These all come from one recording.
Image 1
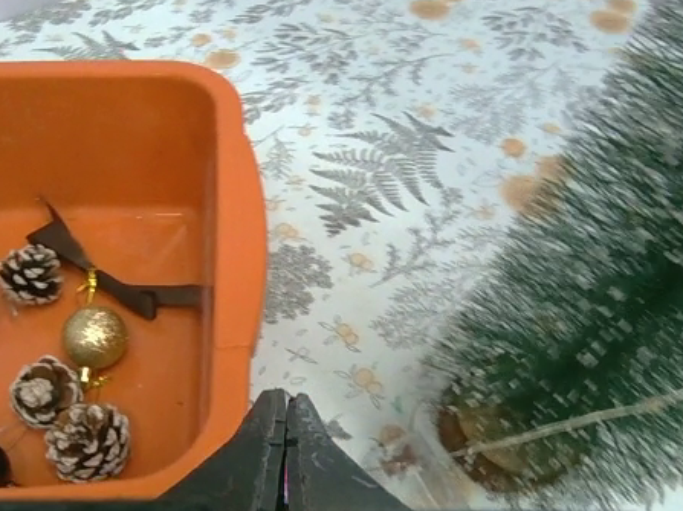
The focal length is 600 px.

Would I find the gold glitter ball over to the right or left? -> left
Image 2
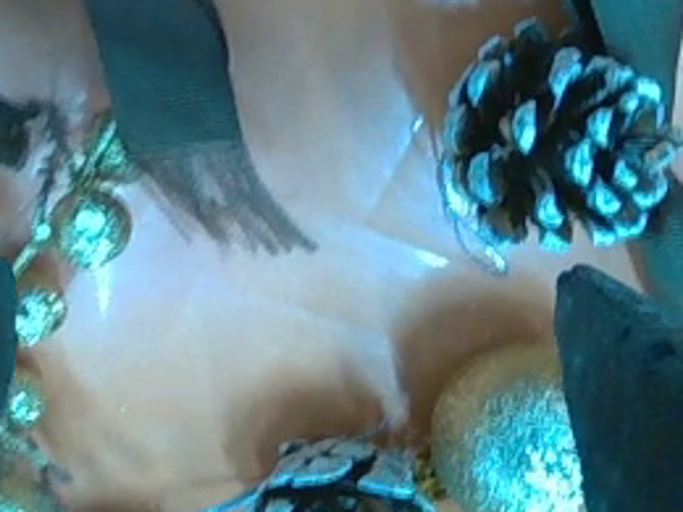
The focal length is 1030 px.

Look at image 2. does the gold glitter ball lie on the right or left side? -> right
